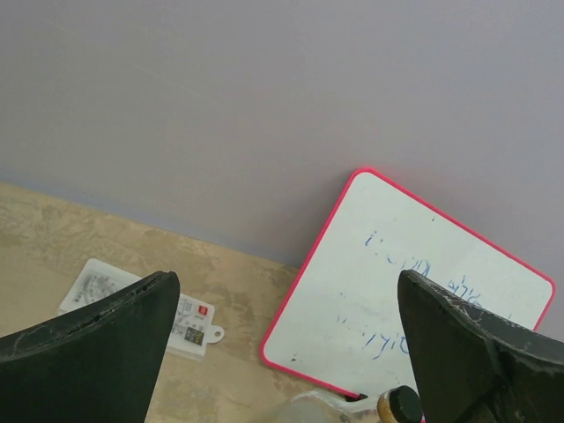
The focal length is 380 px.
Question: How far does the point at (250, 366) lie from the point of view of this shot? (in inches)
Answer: I'd say 20.3 in.

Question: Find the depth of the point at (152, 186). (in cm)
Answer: Approximately 52.0 cm.

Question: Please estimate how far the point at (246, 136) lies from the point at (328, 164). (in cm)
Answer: Just about 11.5 cm.

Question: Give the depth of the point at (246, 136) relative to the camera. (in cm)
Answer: 46.8 cm from the camera.

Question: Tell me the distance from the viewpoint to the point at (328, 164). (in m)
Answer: Looks like 0.504 m.

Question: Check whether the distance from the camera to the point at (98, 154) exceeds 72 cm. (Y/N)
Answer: N

